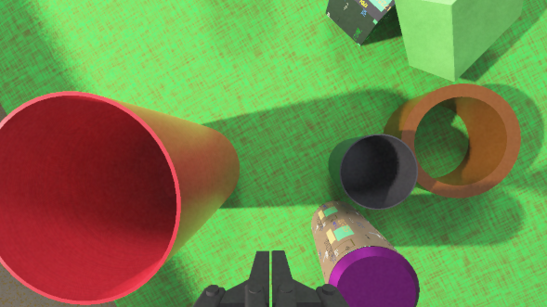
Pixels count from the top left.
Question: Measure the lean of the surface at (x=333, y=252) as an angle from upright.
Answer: 0°

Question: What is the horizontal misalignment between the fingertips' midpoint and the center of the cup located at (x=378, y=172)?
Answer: 85 millimeters

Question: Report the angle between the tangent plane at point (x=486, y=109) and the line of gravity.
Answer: 1°

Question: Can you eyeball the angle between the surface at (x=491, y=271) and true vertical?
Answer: 90°

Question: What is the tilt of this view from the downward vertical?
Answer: 4°

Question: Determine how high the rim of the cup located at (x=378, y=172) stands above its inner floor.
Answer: 69 millimeters

